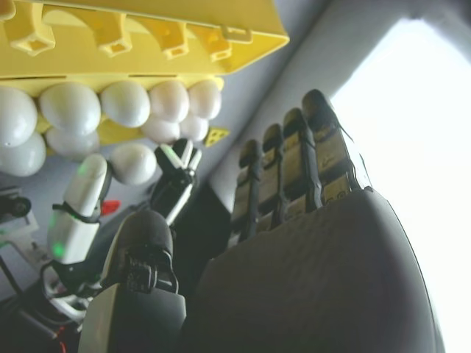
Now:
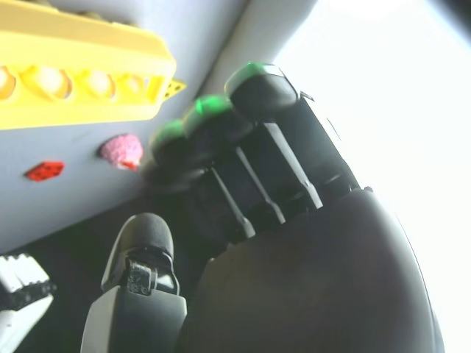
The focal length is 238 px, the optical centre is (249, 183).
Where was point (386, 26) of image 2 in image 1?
[428, 83]
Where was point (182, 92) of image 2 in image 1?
[226, 137]
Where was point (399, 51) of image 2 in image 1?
[442, 106]
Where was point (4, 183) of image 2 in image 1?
hidden
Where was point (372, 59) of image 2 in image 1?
[413, 112]
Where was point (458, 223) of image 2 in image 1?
out of view
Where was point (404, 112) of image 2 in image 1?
[448, 162]
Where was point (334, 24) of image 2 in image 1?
[374, 81]
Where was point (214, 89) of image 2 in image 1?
[254, 133]
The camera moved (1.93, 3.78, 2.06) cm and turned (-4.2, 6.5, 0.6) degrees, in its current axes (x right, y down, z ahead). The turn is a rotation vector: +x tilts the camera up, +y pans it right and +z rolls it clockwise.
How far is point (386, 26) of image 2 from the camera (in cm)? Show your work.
In image 1: (428, 83)
Lens distortion: small
Without the rotation = (428, 83) rotated by (4.2, -6.5, -0.6) degrees = (393, 69)
Disparity in y = 69 − 26 = 43 px
Pixels from centre = 69 − 183 = -114 px
Depth = (focal length × move down − pixels from centre × move ahead) / disparity = (238 × 3.78 − (-114) × 2.06) / 43 = (899.64 − (-234.84)) / 43 = 1134.48 / 43 = 26.4 cm
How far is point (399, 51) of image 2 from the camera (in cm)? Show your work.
In image 1: (442, 106)
Lens distortion: small
Without the rotation = (442, 106) rotated by (4.2, -6.5, -0.6) degrees = (404, 91)
Disparity in y = 91 − 51 = 40 px
Pixels from centre = 91 − 183 = -92 px
Depth = (focal length × move down − pixels from centre × move ahead) / disparity = (238 × 3.78 − (-92) × 2.06) / 40 = (899.64 − (-189.52)) / 40 = 1089.16 / 40 = 27.2 cm
